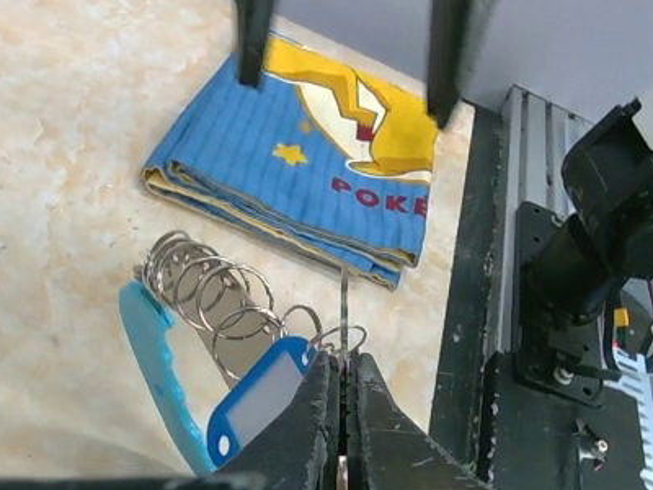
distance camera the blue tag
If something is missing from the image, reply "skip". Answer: 181 mm
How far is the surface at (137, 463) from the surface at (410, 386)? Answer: 172 mm
